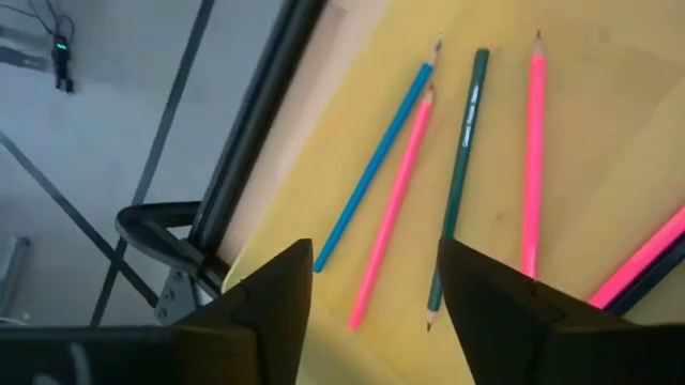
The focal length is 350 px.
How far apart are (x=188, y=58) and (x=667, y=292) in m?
1.693

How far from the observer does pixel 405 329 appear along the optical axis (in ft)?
0.763

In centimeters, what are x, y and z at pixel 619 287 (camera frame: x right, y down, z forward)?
(14.1, 4.7, 17.6)

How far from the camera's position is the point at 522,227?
0.199 metres

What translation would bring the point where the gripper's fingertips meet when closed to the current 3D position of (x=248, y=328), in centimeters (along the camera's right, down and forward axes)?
(-2.6, 0.3, -5.3)

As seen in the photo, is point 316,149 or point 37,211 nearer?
point 316,149

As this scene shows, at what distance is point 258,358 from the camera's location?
0.059 meters

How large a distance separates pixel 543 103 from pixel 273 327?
7.61 inches

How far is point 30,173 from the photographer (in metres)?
2.110

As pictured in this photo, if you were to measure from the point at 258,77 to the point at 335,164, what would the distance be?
0.281 ft

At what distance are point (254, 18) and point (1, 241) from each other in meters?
2.381

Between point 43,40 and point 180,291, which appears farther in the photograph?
point 43,40

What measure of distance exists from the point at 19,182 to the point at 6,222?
1.057 ft

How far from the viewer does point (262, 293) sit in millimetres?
69

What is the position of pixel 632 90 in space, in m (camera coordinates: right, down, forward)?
(0.147, -0.054, 0.176)

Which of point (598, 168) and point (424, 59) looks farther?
point (424, 59)

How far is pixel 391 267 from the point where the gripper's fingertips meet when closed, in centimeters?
13.1

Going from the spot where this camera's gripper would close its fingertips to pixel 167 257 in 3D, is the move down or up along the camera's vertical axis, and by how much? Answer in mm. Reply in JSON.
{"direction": "down", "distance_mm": 30}

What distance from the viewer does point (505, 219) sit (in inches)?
8.00

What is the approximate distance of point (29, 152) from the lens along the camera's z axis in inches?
82.65

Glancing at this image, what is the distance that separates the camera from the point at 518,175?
19.9 cm

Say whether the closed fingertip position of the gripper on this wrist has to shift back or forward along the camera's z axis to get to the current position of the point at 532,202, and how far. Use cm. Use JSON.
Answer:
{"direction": "forward", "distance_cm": 8.5}

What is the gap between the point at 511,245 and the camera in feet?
0.664

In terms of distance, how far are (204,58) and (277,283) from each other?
160.9 centimetres

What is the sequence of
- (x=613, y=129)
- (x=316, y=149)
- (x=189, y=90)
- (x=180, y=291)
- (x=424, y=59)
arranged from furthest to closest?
(x=189, y=90) > (x=180, y=291) > (x=316, y=149) > (x=424, y=59) > (x=613, y=129)

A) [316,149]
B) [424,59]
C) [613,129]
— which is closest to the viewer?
[613,129]

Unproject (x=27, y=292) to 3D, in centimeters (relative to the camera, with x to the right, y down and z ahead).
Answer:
(-202.1, 61.6, 218.0)
